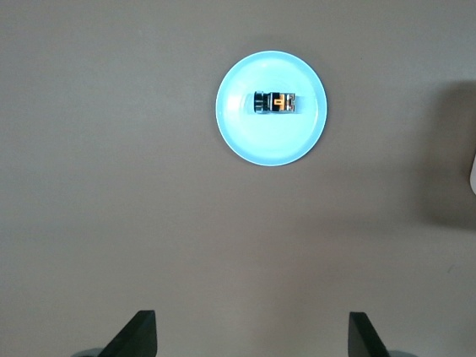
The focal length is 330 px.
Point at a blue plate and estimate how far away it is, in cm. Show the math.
Position in the image: (268, 139)
Edge pixels: (271, 51), (271, 165)
Size in the image = 165 - 51 = 114 px
Real size ~ 18.6 cm
Depth = focal length * real size / size in the image = 330 * 18.6 / 114 = 53.8 cm
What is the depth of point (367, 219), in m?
0.603
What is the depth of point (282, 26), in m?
0.531
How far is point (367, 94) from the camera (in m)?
0.553
